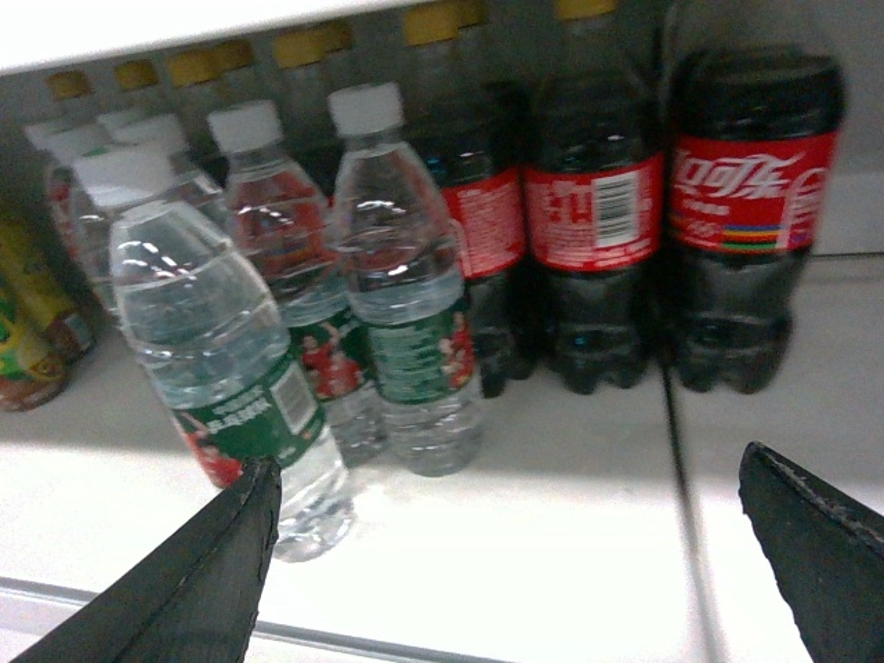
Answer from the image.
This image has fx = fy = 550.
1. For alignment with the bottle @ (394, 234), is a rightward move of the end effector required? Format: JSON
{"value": false}
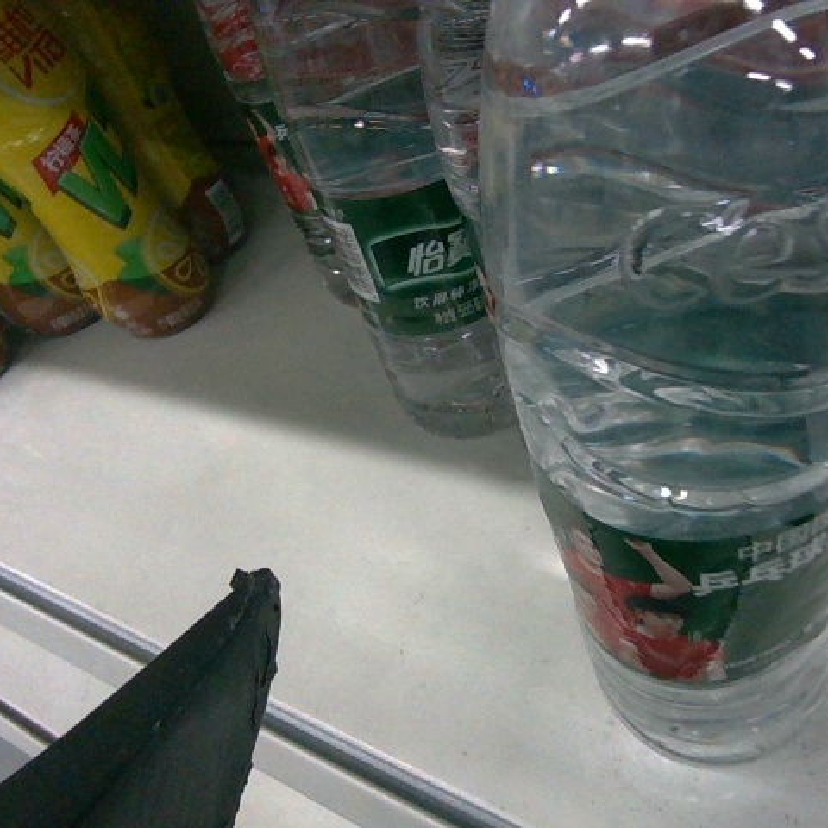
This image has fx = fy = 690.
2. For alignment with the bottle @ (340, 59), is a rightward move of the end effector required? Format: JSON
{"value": false}
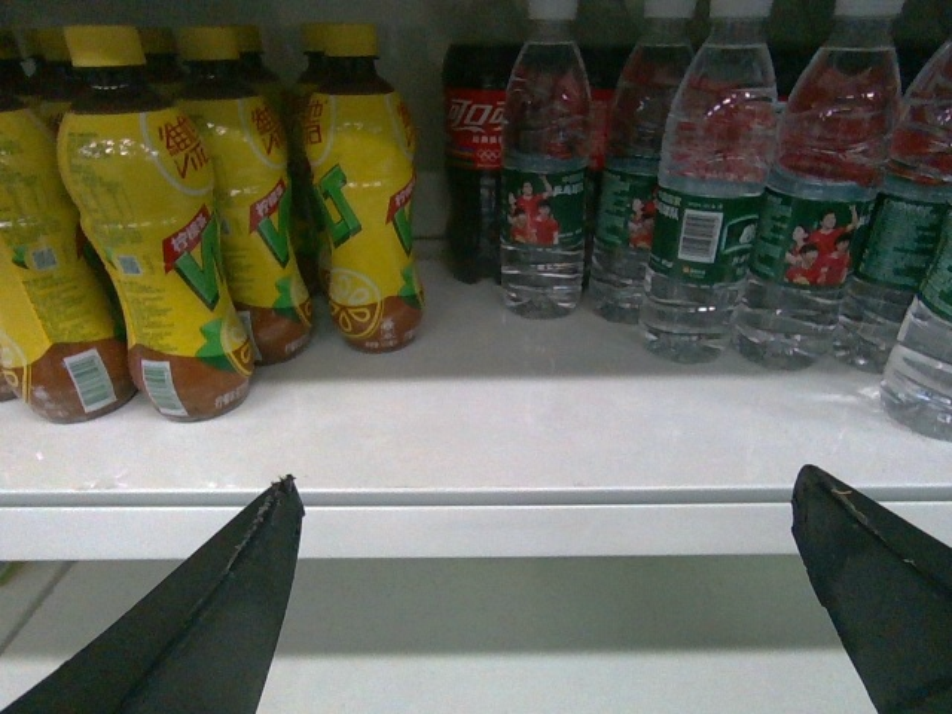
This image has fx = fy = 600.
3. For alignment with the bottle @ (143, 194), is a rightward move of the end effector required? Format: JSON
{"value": false}
